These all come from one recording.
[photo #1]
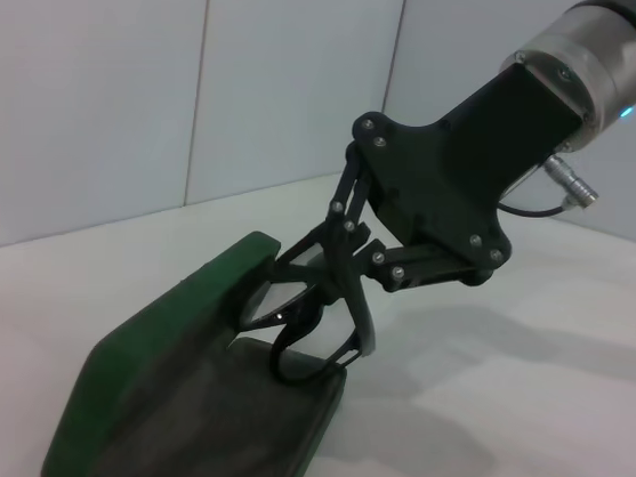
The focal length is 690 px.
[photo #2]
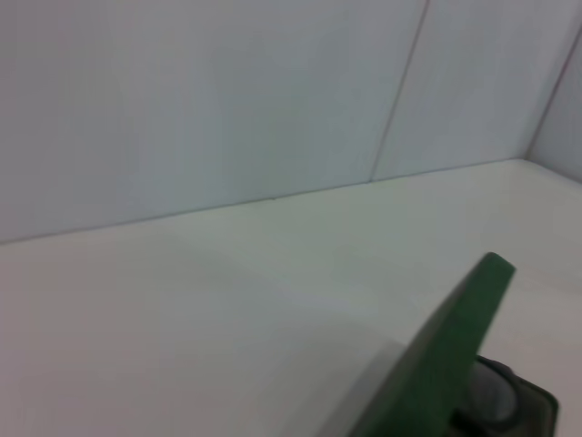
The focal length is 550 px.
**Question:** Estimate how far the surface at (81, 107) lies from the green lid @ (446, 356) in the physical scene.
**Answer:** Approx. 24.3 cm

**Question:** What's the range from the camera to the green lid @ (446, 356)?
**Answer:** Approx. 20.1 cm

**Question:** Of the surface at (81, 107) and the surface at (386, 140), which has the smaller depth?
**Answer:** The surface at (81, 107)

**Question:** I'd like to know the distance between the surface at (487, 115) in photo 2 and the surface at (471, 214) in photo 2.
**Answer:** Approx. 18.2 cm

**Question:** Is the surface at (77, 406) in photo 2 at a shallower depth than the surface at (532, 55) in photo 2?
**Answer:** Yes

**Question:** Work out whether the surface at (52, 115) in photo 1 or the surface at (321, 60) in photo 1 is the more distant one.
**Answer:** The surface at (321, 60) in photo 1

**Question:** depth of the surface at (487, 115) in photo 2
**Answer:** Approx. 68.9 cm

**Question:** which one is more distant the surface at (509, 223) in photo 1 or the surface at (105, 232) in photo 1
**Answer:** The surface at (509, 223) in photo 1

